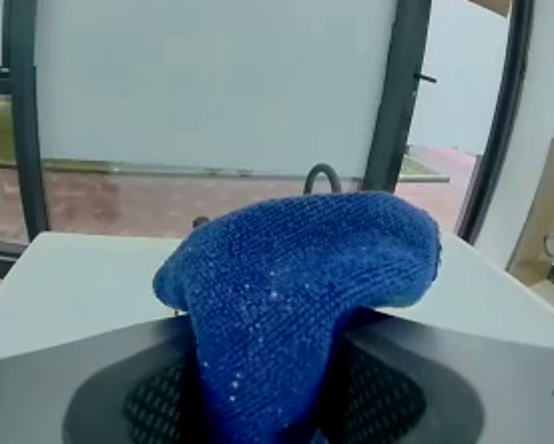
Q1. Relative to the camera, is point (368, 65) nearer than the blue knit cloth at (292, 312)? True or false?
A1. False.

